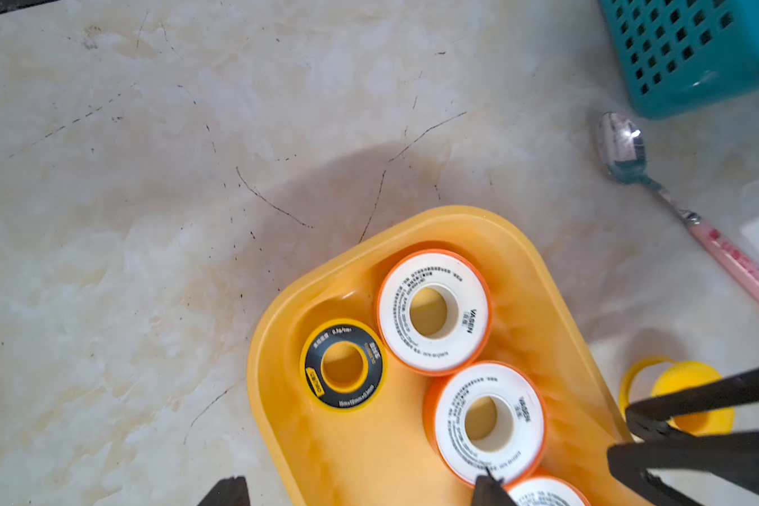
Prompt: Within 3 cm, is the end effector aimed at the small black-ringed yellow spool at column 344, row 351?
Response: No.

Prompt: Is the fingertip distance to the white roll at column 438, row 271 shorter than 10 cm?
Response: No.

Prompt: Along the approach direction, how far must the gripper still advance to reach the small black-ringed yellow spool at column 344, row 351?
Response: About 13.1 cm.

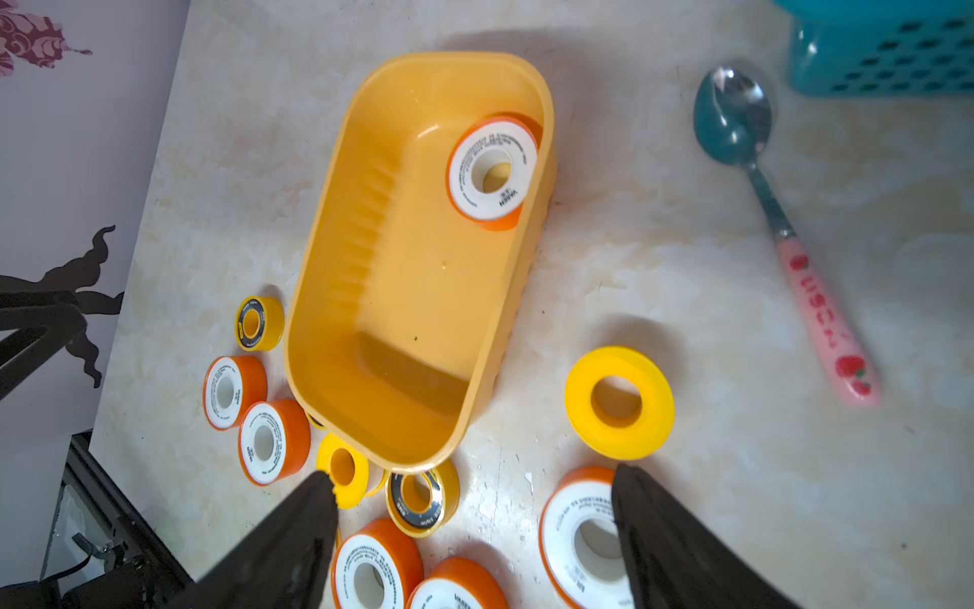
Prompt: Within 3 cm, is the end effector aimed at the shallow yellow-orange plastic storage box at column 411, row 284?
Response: No.

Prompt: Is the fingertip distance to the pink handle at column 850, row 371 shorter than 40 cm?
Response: Yes.

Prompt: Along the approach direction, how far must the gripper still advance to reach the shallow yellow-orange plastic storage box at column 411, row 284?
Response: About 20.8 cm.

